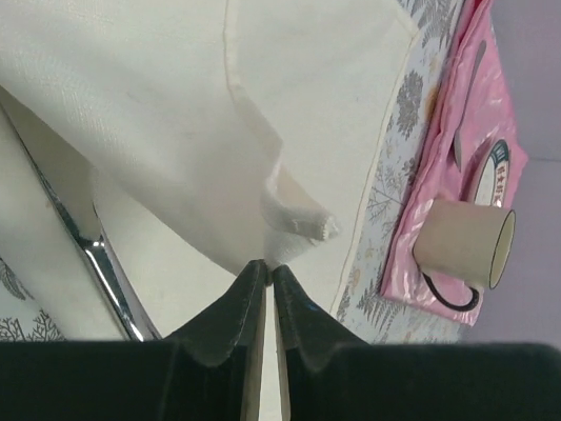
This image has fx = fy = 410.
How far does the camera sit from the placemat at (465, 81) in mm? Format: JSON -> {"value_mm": 475}
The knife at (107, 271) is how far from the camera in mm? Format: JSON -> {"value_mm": 176}
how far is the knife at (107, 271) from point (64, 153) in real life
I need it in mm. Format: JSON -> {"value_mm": 53}
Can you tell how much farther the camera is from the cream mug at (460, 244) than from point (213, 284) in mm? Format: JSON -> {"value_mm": 201}
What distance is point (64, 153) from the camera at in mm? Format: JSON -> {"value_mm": 154}
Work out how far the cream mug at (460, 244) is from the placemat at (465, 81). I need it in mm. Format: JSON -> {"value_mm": 189}
